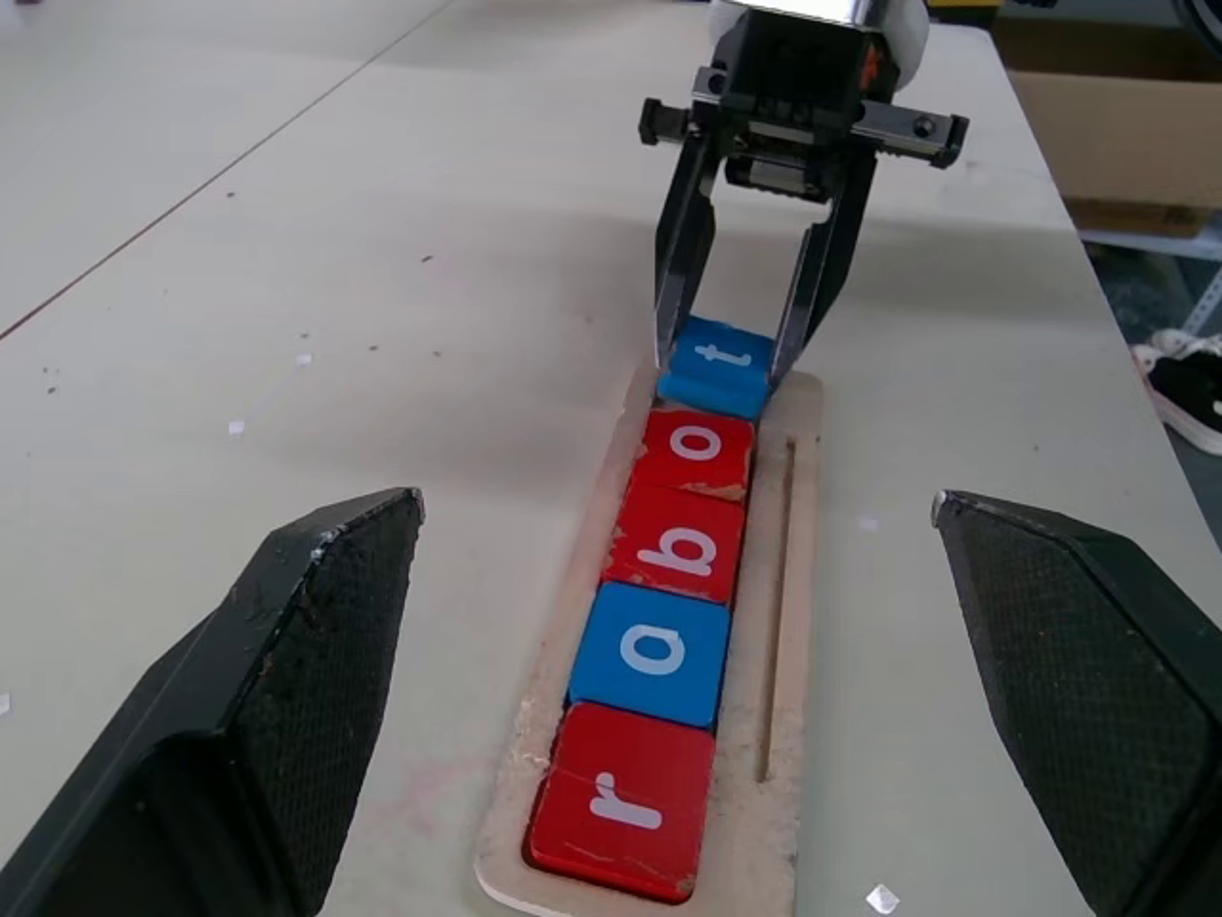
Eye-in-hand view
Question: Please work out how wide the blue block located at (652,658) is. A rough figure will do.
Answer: about 31 millimeters

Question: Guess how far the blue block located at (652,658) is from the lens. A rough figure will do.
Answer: about 166 millimeters

